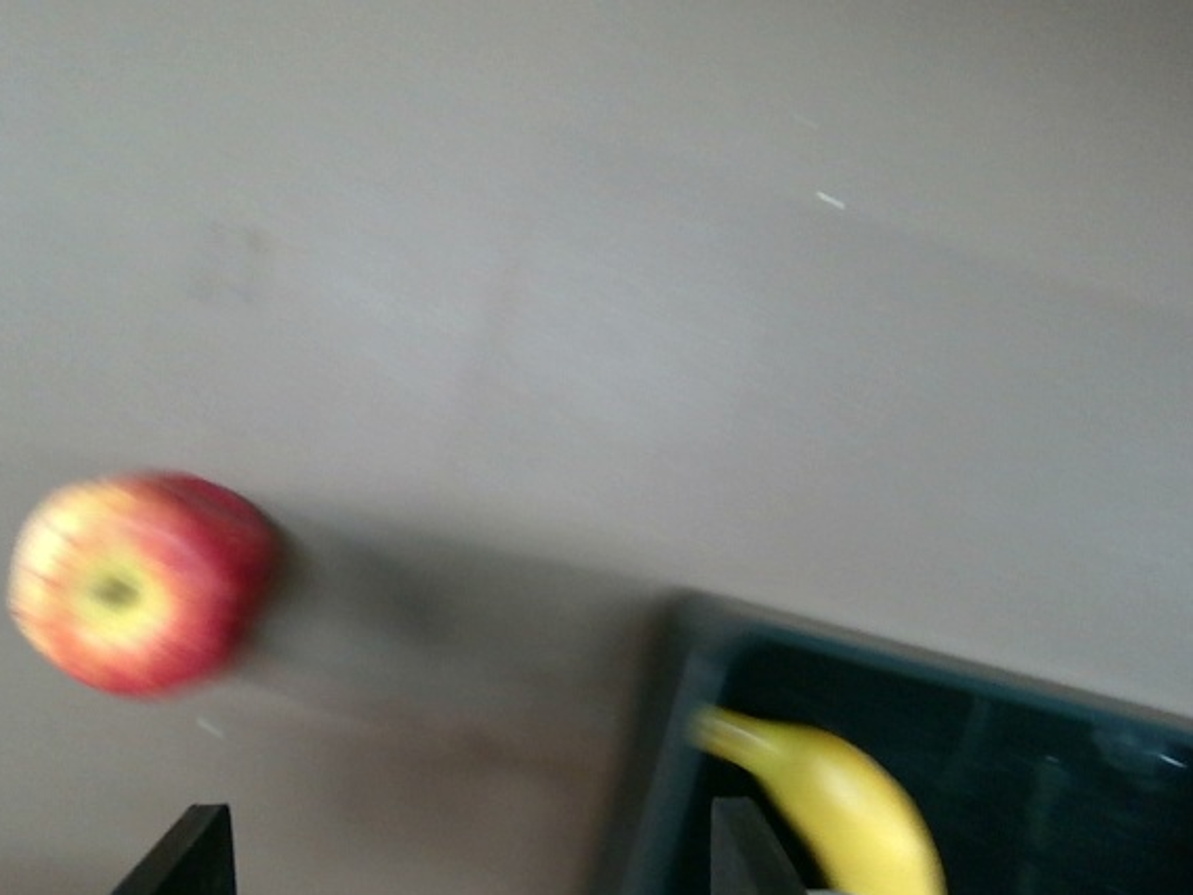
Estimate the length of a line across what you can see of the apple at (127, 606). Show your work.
Actual size ≈ 7.2 cm
Edges: (97, 689), (177, 475)
Size in the image = sqrt((177 - 97)^2 + (689 - 475)^2) = 228 px
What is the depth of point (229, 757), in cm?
30.2
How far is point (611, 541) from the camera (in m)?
0.297
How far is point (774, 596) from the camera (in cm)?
30.2
